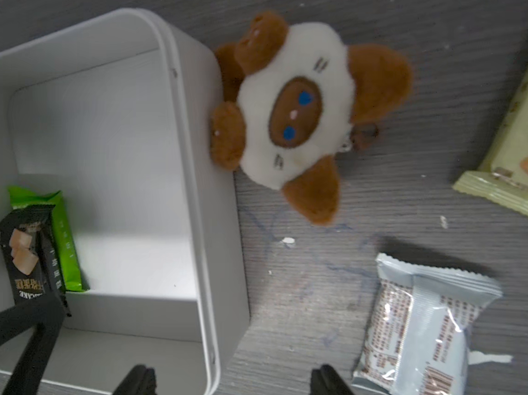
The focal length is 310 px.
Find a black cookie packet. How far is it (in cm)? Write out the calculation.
Pixel: (26, 254)
Edges: (6, 268), (58, 259)
Apparent size = √((58 - 6)² + (268 - 259)²) = 53 px
Real size ≈ 4.0 cm
Depth = focal length · real size / apparent size = 310 · 4.0 / 53 = 23.4 cm
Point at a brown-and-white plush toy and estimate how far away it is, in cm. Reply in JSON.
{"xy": [291, 105], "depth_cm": 14.1}
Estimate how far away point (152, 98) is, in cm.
20.2
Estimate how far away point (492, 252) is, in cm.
15.5
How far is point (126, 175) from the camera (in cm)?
21.8
